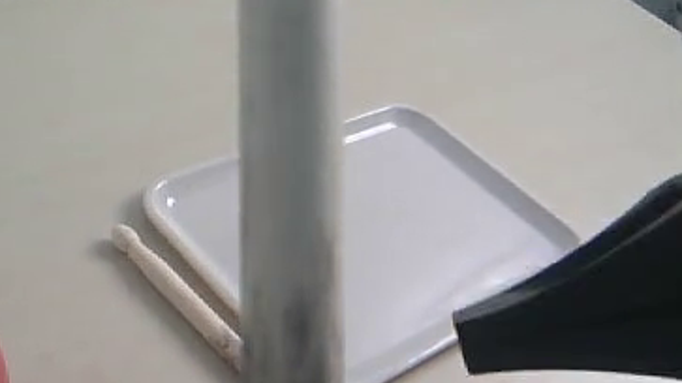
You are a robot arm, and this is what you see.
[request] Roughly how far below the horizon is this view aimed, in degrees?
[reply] 37°.
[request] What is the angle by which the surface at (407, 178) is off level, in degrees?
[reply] 1°.
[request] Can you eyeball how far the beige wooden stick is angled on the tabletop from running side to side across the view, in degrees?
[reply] 43°.
